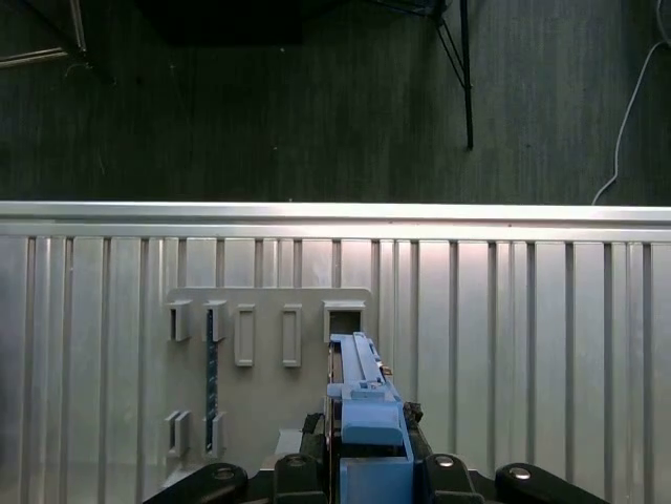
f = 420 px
How far does the spot at pixel (70, 484) lie from the point of view of this shot, in centimeters? A rough figure will do. Tell me briefly. Estimated at 42 centimetres.
Need depth of the spot at pixel (456, 106) from the camera. Report lengths in centimeters. A rough figure will do. Answer in a sentence. The camera is 125 centimetres from the spot at pixel (456, 106).
which one closer to camera, the spot at pixel (572, 424) or the spot at pixel (418, 124)? Tell me briefly. The spot at pixel (572, 424), I think.
Find the distance between the dark grey floor at (262, 105) and the spot at pixel (138, 281). Report lengths in centimeters. A rough figure will do. Answer in a sentence. It's about 96 centimetres.
the dark grey floor at (262, 105) further from lens than the spot at pixel (138, 281) yes
